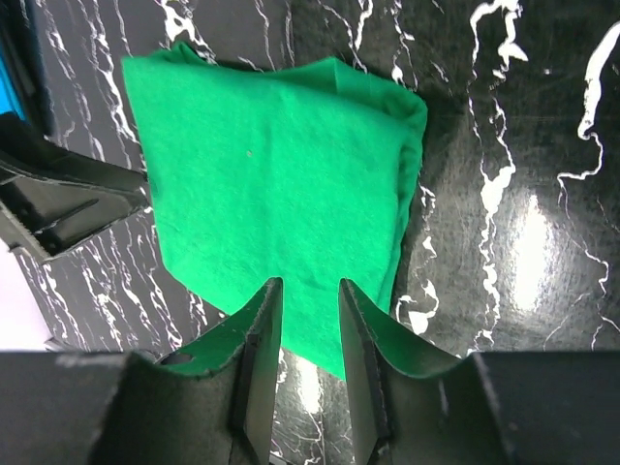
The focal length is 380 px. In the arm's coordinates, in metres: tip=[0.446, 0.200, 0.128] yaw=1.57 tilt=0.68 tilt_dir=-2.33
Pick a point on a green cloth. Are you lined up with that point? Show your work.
Green cloth: pixel (283, 171)
Spot straight below the gripper: (384, 220)
Error right in the image ~ -0.069 m
Error up in the image ~ 0.018 m
Image right, in the arm's axes = (cos(yaw), sin(yaw)) = (cos(1.57), sin(1.57)) = (0.001, 1.000)
Image up, in the arm's axes = (-sin(yaw), cos(yaw)) = (-1.000, 0.001)
Move = error right * image right + error up * image up = -0.069 * (0.001, 1.000) + 0.018 * (-1.000, 0.001) = (-0.018, -0.069) m
Target = tip + move = (0.446, 0.200) + (-0.018, -0.069) = (0.428, 0.131) m
Distance to move = sqrt((-0.018)**2 + (-0.069)**2) = 0.071 m
Lined up (within 0.02 m)? 0.071 >= 0.02, so no
